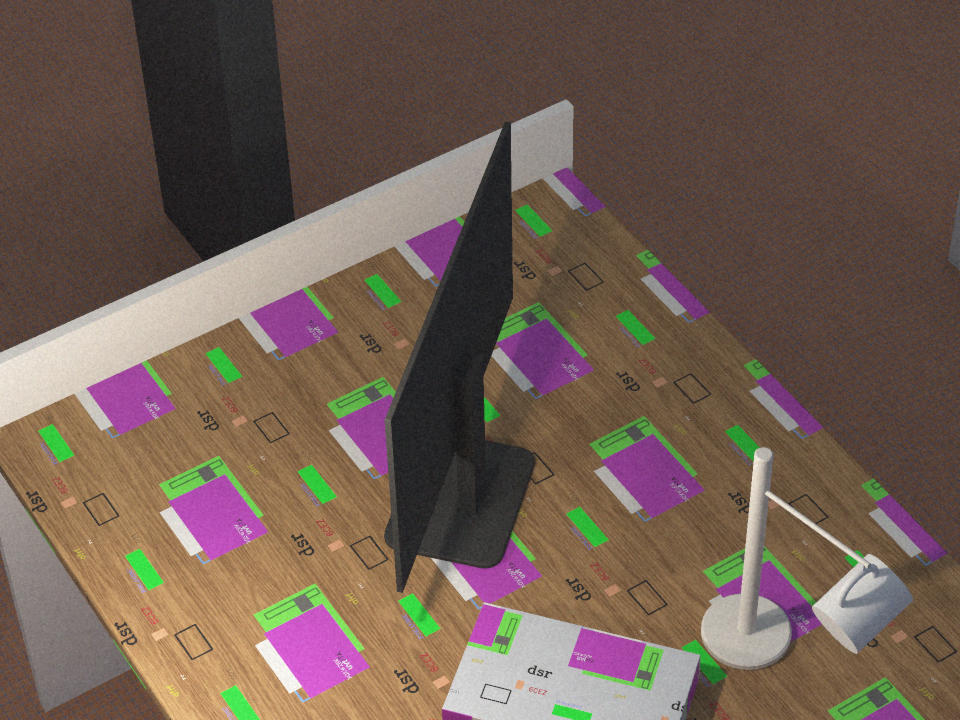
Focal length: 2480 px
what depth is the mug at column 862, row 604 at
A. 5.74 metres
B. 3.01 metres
B.
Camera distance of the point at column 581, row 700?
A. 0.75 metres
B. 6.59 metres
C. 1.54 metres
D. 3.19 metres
D.
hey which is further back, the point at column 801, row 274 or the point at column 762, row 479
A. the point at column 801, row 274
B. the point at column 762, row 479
A.
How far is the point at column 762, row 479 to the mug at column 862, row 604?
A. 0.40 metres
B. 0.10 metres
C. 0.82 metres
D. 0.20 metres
D.
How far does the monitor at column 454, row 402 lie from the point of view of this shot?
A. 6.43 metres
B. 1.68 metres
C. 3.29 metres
C.
